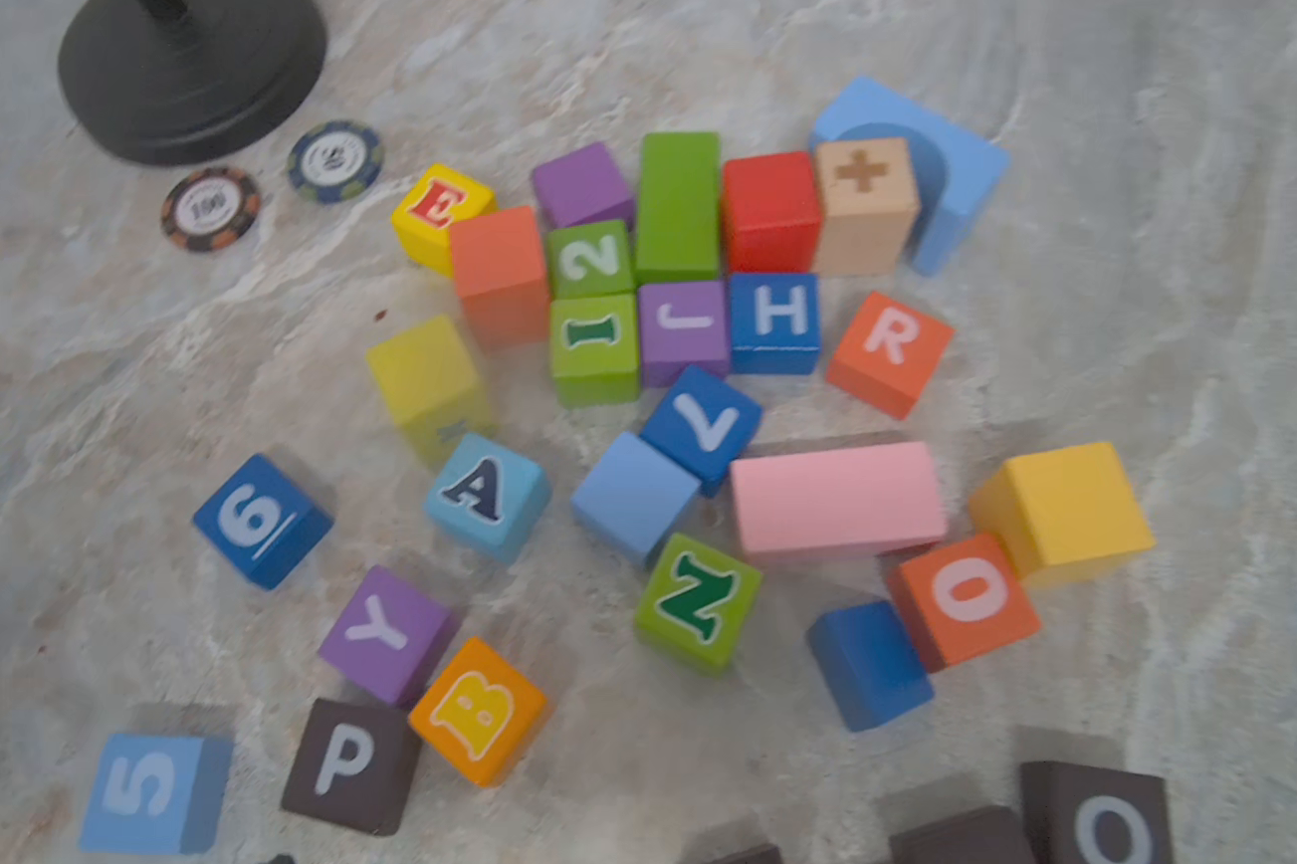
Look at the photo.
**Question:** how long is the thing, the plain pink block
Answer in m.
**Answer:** 0.062 m

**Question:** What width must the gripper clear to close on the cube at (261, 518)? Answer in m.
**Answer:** 0.035 m

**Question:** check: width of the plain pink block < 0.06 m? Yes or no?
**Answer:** yes

